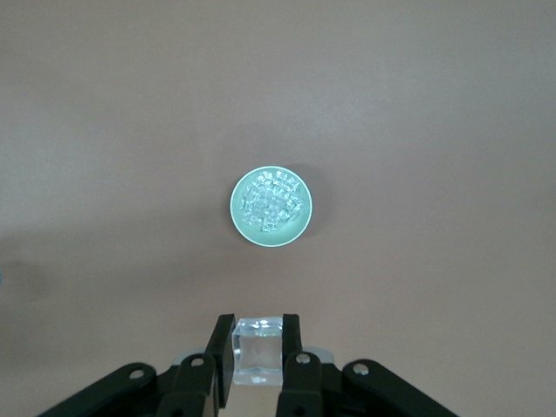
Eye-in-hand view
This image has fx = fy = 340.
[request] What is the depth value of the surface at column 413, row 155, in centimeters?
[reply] ~59.1 cm
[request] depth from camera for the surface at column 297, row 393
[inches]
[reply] ~3.6 in
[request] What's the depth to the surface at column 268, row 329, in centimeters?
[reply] ~15.8 cm
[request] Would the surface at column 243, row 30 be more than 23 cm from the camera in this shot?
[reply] yes
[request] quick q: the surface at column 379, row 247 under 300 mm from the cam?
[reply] no
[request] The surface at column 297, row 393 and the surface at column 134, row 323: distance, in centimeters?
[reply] ~64.7 cm
